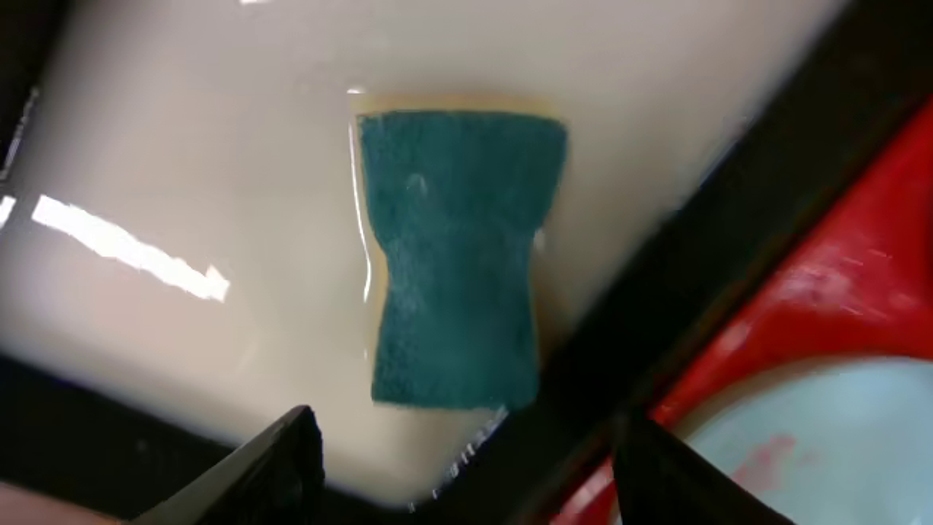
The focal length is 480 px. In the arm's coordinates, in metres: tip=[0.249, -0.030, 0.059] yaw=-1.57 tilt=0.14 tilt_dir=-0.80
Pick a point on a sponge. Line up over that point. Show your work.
Sponge: pixel (459, 254)
Going straight down, the gripper lands at: (448, 323)
Error right in the picture: about 0.003 m
Error up in the picture: about 0.021 m
Picture right, in the arm's axes = (cos(yaw), sin(yaw)) = (cos(-1.57), sin(-1.57)) = (0.001, -1.000)
Picture up, in the arm's axes = (-sin(yaw), cos(yaw)) = (1.000, 0.001)
Move = error right * picture right + error up * picture up = 0.003 * (0.001, -1.000) + 0.021 * (1.000, 0.001) = (0.021, -0.003) m
Target = tip + move = (0.249, -0.030) + (0.021, -0.003) = (0.270, -0.033) m
Length of the move = sqrt(0.021^2 + (-0.003)^2) = 0.021 m
Lined up before the move (within 0.02 m)? 0.021 >= 0.02, so no
